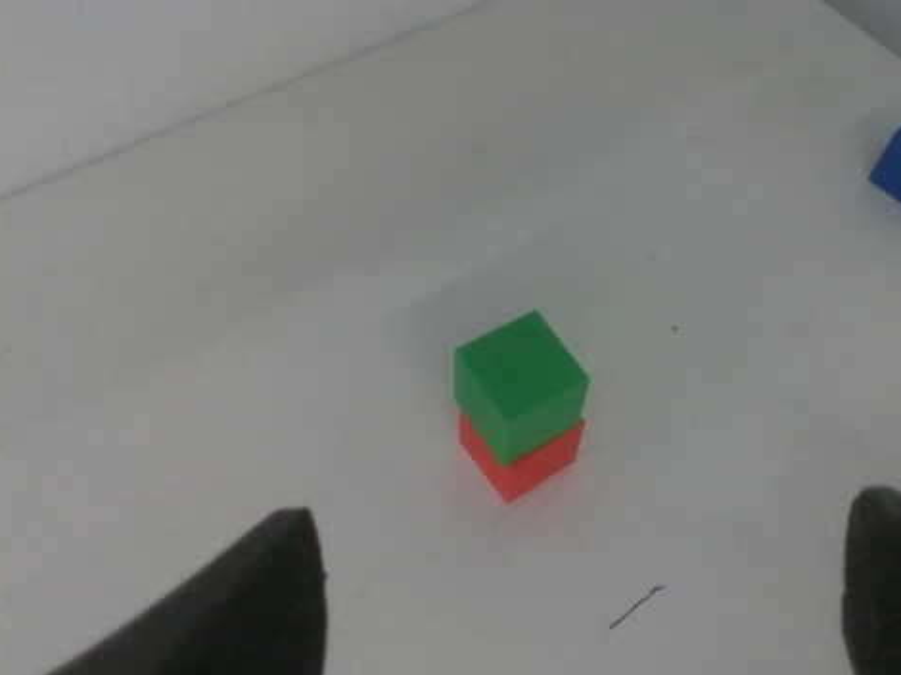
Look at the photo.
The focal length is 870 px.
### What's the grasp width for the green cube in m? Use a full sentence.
The real width of the green cube is roughly 0.065 metres.

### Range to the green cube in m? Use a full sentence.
The distance between the lens and the green cube is 0.439 metres.

